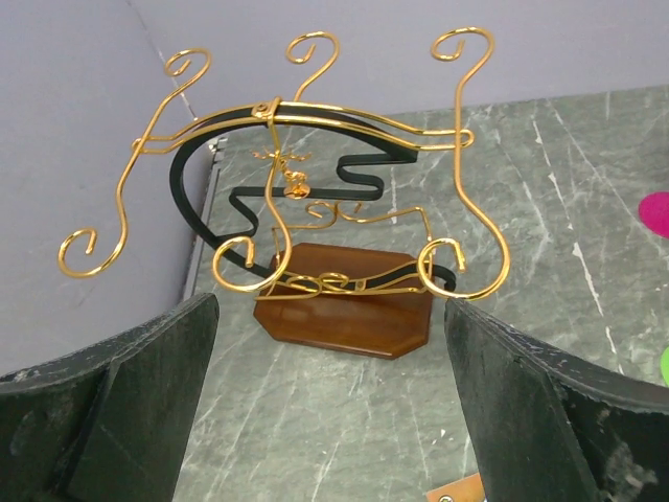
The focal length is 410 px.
between pixel 468,356 and pixel 544,320 which is further from camera Pixel 544,320
Estimate depth: pixel 613,119. Answer in centimeters. 60.5 cm
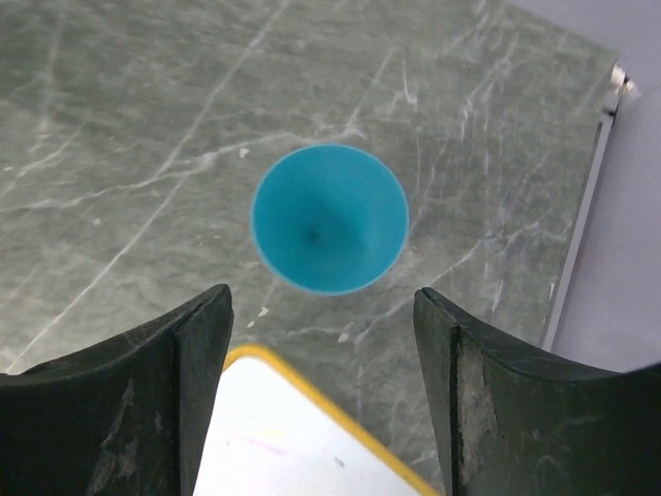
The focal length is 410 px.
between pixel 49,428 and pixel 366,359 which is further from camera Pixel 366,359
Estimate depth: pixel 567,113. Answer in centimeters. 43.1 cm
